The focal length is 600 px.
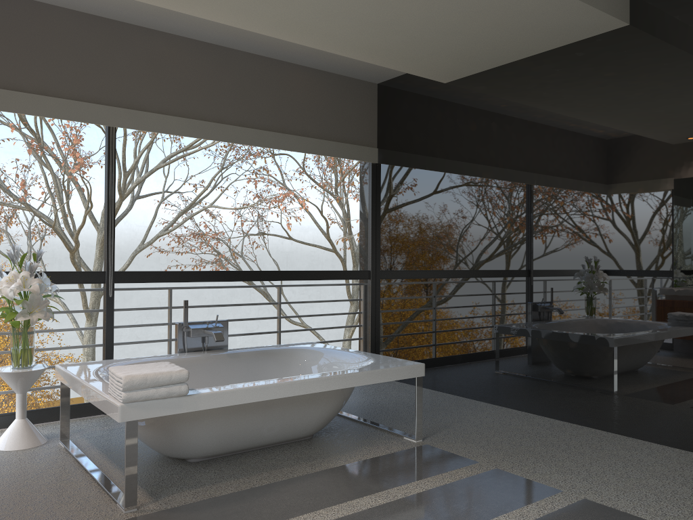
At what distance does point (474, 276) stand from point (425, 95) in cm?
178

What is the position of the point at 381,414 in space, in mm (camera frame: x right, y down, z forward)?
(266, 1227, 4585)

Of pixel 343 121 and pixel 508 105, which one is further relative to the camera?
pixel 343 121

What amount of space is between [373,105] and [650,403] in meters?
3.74

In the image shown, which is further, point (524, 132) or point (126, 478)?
point (524, 132)

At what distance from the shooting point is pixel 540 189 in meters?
4.61

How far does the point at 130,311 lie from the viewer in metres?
6.01

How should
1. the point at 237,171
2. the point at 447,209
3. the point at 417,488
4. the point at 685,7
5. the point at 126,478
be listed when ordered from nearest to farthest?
the point at 126,478, the point at 417,488, the point at 685,7, the point at 447,209, the point at 237,171

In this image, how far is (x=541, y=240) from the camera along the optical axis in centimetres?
459

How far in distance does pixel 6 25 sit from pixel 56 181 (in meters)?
10.8

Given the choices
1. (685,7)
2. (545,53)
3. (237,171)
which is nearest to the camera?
(685,7)

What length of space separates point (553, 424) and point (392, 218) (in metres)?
2.49

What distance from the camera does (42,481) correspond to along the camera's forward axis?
10.4 ft

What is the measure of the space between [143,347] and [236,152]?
14.3m

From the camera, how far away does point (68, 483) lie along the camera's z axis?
3132mm

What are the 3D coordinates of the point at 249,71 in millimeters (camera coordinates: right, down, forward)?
(-853, -1604, 5274)

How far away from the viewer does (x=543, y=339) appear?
456 centimetres

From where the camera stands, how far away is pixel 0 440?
371 centimetres

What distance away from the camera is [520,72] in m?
4.77

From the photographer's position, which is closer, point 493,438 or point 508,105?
point 493,438

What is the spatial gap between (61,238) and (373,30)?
13.2m

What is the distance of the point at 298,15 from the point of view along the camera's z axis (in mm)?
3959

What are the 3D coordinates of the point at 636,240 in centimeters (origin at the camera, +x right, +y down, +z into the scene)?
(194, -9, 401)
